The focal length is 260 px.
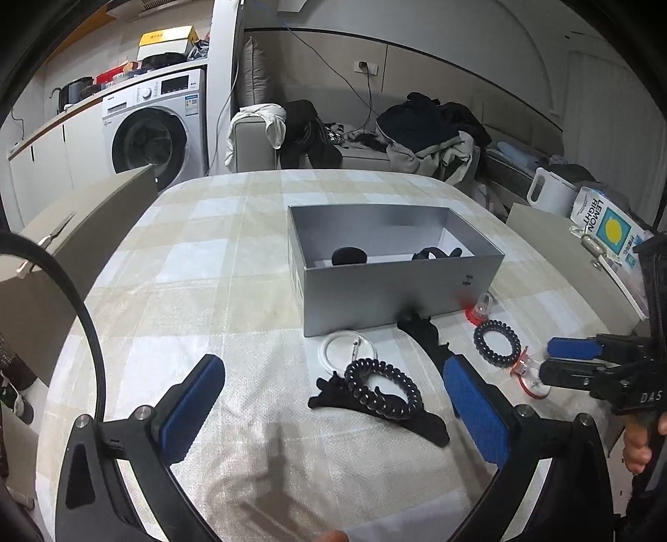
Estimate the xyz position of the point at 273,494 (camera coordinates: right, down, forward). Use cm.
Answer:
(-3.3, 11.4, 10.2)

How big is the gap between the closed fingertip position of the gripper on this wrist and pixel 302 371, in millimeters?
50

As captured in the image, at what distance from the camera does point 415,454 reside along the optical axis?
126 mm

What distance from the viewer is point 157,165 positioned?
0.998 m

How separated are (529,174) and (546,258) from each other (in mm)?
1687

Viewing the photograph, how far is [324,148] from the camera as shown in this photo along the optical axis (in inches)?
42.70

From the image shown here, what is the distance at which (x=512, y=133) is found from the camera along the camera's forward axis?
1.719 m

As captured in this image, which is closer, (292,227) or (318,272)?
(318,272)

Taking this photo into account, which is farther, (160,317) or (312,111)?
(312,111)

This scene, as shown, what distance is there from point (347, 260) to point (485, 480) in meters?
0.195

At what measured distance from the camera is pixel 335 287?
6.50 inches

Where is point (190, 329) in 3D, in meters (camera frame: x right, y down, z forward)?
(-0.117, 0.037, 0.185)

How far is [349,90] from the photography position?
4.357 ft

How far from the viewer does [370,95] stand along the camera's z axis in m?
1.344

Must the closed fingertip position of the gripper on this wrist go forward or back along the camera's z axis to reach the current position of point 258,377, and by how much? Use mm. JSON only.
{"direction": "forward", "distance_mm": 31}

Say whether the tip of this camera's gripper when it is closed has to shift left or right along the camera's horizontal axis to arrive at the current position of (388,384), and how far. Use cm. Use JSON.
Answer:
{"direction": "right", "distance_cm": 3.8}

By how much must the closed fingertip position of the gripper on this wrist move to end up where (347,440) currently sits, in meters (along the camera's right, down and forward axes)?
(0.008, 0.058, 0.002)

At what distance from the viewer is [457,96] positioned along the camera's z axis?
1543 mm

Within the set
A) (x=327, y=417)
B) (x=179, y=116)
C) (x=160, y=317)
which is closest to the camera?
(x=327, y=417)

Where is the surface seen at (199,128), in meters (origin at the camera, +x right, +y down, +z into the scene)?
(-0.657, -0.767, 0.960)

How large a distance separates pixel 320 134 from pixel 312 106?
221 millimetres

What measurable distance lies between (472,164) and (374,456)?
1.576 m

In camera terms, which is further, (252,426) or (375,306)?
(375,306)

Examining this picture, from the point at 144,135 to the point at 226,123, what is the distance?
0.466 m

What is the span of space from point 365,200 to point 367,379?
12.87 inches

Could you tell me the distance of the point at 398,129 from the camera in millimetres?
1153

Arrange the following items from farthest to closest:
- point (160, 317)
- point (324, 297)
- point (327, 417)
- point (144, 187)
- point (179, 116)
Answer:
point (179, 116) > point (144, 187) > point (160, 317) > point (324, 297) > point (327, 417)
